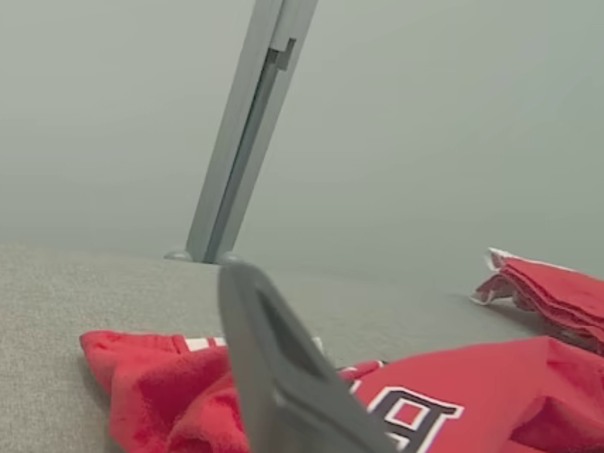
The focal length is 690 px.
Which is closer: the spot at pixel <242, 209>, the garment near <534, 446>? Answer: the garment near <534, 446>
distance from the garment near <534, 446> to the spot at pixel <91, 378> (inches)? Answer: 8.1 inches
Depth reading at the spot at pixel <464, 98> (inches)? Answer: 35.4 inches
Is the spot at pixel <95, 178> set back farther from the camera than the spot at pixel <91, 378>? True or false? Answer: true
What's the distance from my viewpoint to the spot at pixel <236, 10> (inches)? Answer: 28.8 inches
